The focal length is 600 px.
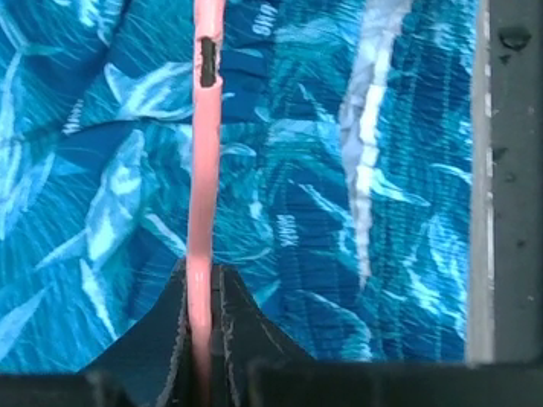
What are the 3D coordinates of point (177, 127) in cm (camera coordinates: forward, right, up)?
(28.0, -4.4, 3.6)

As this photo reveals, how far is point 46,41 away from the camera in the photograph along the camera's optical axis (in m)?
0.307

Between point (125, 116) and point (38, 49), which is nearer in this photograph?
point (125, 116)

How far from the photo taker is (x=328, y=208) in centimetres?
30.1

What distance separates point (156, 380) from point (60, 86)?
267 mm

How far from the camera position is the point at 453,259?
0.954ft

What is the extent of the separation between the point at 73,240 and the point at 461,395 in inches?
10.58

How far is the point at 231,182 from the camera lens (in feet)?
1.003

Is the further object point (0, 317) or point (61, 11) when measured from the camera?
point (61, 11)

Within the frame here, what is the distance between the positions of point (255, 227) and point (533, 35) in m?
0.174

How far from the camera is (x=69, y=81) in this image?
314 mm

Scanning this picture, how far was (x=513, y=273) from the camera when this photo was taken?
1.057 ft

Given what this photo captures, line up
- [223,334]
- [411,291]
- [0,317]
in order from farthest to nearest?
[411,291]
[0,317]
[223,334]

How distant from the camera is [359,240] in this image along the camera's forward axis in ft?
1.016

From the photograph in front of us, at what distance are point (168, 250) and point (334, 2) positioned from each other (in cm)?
14.9

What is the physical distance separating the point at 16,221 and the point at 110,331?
69 mm

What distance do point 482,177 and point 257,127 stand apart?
11.6 centimetres

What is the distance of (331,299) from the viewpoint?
11.33 inches

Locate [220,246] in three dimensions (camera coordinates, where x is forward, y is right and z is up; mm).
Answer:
(309, -27, -22)

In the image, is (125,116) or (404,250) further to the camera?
(404,250)

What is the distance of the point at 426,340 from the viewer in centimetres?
28.3

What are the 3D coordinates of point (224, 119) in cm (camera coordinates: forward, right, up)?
(28.5, -2.3, 4.0)

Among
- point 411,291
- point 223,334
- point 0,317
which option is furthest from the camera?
point 411,291
